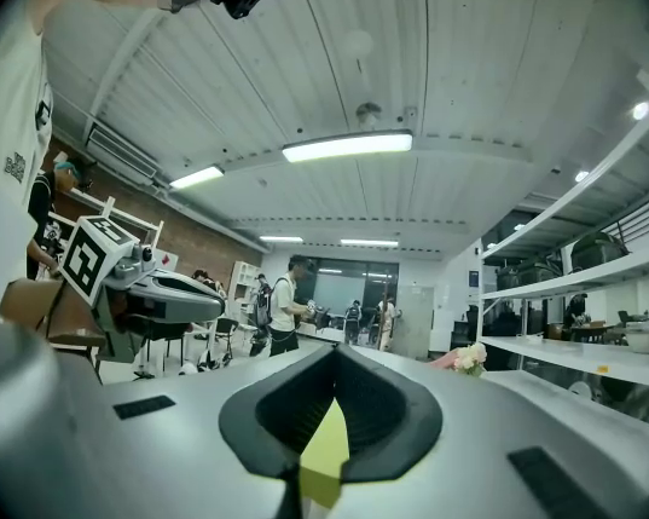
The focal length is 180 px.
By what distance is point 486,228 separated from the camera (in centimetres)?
252.4

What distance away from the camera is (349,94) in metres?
1.259

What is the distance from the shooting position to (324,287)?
5357 mm

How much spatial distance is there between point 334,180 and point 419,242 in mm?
2894

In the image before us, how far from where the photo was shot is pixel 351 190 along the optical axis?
2743 millimetres

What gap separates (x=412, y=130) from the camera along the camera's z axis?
1.461 meters

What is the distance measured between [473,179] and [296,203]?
2.957 m

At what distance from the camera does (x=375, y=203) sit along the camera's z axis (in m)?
2.989

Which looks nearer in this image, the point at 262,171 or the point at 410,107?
the point at 410,107

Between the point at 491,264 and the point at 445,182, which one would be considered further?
the point at 491,264

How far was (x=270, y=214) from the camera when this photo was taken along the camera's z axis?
4.174 metres

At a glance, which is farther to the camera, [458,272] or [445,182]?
[458,272]

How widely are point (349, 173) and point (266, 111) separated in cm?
129.2

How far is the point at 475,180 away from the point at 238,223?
203.38 inches

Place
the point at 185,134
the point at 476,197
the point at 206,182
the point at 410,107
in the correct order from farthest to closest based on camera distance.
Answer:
the point at 206,182
the point at 476,197
the point at 185,134
the point at 410,107

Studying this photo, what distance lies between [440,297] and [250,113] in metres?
5.373

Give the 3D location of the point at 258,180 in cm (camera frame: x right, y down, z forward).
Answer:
(-112.9, -131.8, 286.2)

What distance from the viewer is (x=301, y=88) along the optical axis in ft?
4.141

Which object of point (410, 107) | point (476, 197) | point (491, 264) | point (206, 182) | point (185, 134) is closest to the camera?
point (410, 107)

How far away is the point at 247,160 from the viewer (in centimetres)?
226.6

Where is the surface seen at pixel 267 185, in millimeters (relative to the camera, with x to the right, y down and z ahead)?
(-989, -1269, 2974)

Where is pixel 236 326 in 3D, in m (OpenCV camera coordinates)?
(-1.474, 1.106, 2.818)

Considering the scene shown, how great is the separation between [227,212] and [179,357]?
11.163 feet
